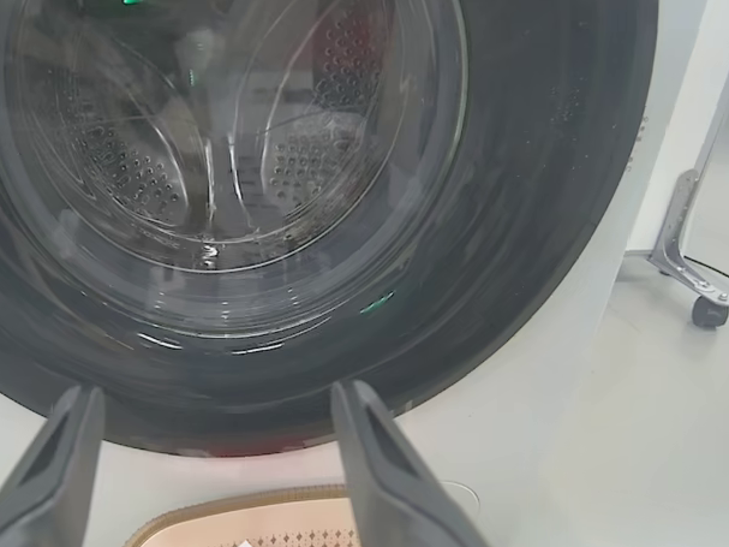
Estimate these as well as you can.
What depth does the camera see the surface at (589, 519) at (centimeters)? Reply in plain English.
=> Estimated at 72.6 cm.
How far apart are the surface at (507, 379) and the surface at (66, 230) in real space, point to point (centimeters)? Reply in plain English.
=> Roughly 35.9 cm.
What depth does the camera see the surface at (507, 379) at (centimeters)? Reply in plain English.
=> Somewhere near 50.8 cm.
